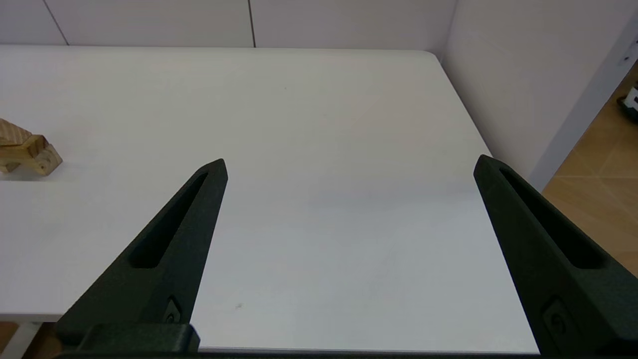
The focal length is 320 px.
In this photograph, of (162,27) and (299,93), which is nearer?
(299,93)

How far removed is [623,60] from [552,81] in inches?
2.72

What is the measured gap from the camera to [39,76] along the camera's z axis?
1.909 ft

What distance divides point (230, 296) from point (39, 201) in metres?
0.260

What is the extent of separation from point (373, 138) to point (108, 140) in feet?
1.199

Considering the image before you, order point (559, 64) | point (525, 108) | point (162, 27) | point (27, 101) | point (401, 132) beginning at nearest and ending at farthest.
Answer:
point (559, 64)
point (525, 108)
point (401, 132)
point (27, 101)
point (162, 27)

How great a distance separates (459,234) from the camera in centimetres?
32.8

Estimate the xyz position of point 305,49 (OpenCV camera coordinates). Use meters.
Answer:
(-0.030, -0.280, 0.672)

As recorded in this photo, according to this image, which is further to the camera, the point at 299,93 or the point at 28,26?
the point at 28,26

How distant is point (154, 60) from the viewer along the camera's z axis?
63.0cm

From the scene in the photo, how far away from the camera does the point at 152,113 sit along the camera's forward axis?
0.491 m

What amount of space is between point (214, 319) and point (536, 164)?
1.251ft

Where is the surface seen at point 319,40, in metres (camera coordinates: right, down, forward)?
(-0.001, -0.294, 0.659)

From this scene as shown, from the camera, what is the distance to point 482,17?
0.508 metres

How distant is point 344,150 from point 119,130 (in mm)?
323

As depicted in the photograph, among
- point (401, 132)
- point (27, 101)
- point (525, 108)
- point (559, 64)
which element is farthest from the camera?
point (27, 101)

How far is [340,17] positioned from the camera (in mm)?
623

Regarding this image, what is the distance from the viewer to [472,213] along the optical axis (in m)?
0.349

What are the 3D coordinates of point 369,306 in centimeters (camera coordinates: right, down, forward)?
(4.2, 10.4, 27.0)

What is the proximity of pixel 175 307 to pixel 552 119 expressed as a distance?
0.409m

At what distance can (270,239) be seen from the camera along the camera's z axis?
0.320 metres

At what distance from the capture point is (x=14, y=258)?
0.986ft
